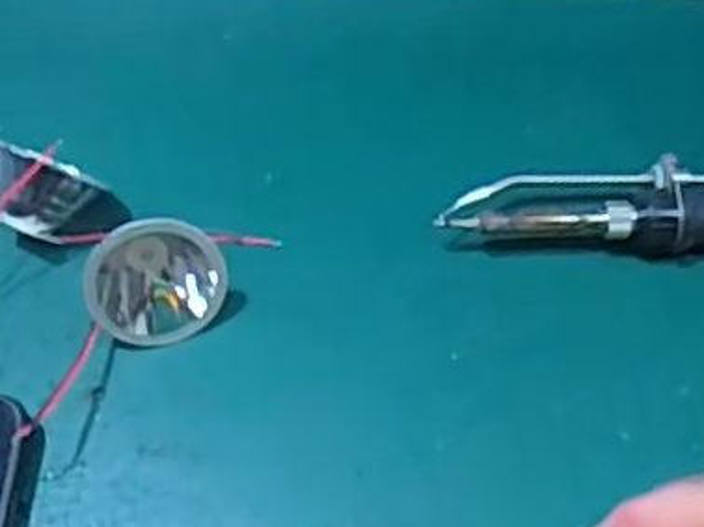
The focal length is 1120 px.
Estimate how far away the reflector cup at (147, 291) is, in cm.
36.6
